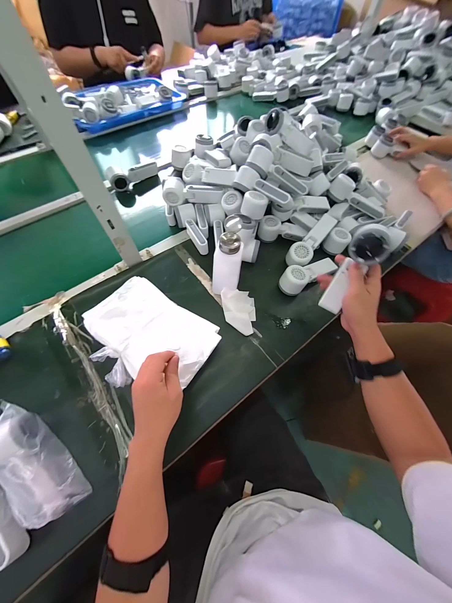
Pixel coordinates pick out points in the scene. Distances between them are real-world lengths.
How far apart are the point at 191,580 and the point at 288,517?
258mm

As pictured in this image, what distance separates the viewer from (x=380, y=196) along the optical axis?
0.646 meters

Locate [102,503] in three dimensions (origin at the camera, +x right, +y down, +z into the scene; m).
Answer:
(-0.195, 0.318, 0.341)

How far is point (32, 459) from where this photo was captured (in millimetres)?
326

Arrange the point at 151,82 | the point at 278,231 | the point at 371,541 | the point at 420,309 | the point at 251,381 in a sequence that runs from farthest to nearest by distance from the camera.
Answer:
the point at 420,309 > the point at 151,82 > the point at 278,231 > the point at 251,381 > the point at 371,541

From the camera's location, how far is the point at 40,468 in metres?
0.324

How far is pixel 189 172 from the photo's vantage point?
61.2 centimetres

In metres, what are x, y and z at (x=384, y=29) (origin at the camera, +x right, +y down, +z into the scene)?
(0.792, -1.359, 1.084)

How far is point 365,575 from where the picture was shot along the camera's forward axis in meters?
0.234

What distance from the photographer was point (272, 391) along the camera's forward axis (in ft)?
3.492

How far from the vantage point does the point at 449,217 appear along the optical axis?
66.2cm

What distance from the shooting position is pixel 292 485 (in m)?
0.476

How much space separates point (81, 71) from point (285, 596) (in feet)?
6.434

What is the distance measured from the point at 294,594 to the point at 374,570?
0.301ft

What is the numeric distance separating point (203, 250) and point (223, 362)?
0.957 feet

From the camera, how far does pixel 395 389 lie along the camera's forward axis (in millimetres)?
348

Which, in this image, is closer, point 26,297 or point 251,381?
point 251,381

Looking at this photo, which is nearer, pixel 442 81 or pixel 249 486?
pixel 249 486

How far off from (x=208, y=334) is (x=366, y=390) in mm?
304

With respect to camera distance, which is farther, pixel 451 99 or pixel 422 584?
pixel 451 99

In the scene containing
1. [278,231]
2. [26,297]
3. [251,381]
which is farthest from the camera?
[26,297]

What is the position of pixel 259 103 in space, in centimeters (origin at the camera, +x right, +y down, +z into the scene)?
(16.2, -96.4, 105.4)

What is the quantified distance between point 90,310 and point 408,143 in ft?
3.801
